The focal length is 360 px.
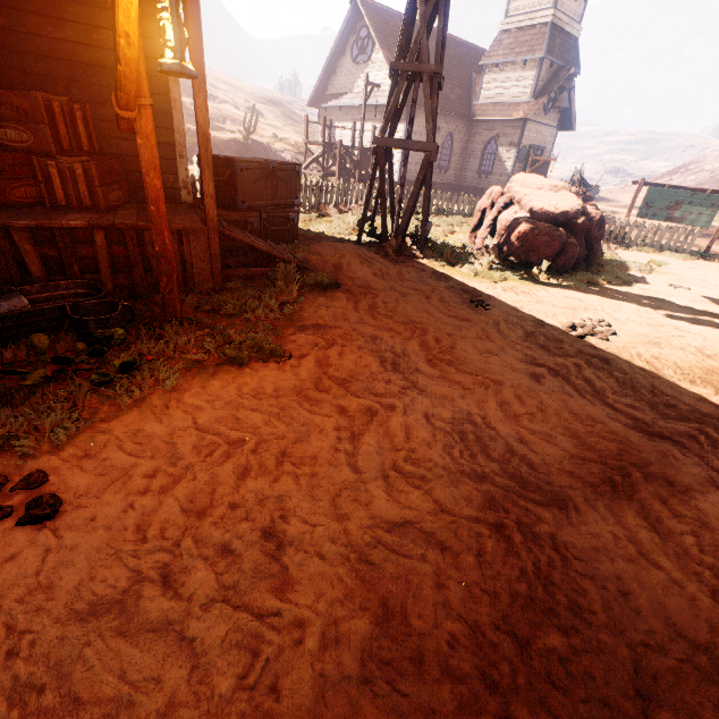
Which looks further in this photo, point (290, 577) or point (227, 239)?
point (227, 239)

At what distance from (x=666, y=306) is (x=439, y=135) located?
68.9 ft

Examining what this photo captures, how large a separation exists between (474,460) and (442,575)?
3.37 ft

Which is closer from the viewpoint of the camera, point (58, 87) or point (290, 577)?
point (290, 577)

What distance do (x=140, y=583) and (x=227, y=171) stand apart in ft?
22.3

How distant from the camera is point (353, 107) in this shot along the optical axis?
979 inches

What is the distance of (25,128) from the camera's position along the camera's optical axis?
169 inches

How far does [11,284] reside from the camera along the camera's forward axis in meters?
4.25

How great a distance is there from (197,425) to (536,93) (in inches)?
1075

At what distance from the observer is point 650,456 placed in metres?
3.21

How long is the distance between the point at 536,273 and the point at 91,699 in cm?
918

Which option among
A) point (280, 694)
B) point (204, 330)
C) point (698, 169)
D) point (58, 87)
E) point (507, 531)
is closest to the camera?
point (280, 694)

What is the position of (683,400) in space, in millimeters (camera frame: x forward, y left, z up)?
(4101, -3654, -467)

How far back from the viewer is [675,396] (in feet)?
13.7

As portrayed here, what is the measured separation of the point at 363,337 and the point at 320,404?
1.55m

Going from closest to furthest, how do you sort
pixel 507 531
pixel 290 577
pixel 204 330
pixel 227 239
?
pixel 290 577, pixel 507 531, pixel 204 330, pixel 227 239

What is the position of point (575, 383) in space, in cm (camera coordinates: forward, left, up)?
(419, -249, -28)

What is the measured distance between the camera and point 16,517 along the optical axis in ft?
6.92

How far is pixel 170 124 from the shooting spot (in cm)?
566

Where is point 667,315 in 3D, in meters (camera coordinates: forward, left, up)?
(6.91, -5.86, 0.83)

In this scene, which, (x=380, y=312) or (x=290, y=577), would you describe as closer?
(x=290, y=577)

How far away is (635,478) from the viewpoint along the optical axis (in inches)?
115

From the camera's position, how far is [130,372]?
3.45 m
